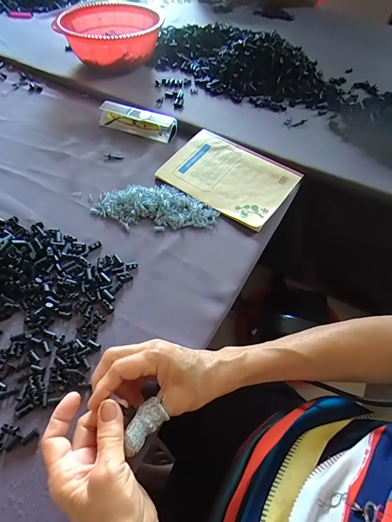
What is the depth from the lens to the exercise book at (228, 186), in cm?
52.7
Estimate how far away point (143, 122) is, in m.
0.594
